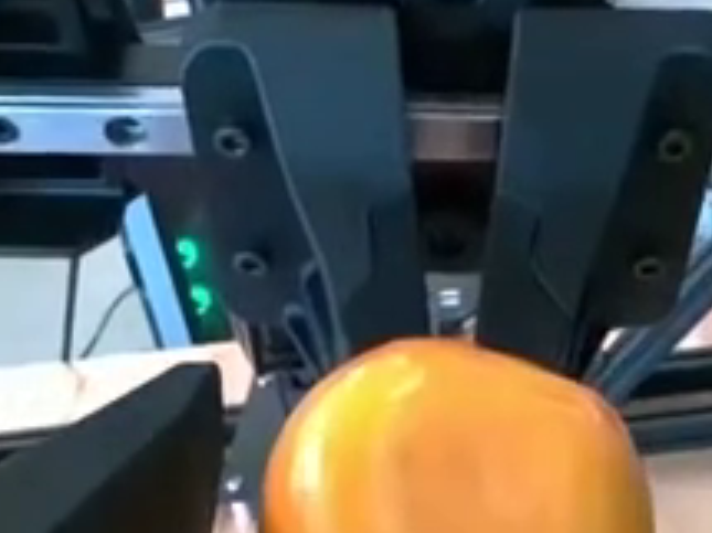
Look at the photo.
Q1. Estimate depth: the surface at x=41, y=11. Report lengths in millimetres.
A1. 165

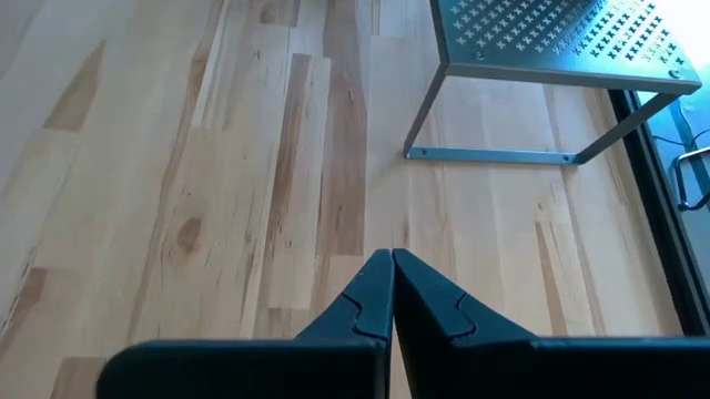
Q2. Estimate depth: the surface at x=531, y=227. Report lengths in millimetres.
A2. 370

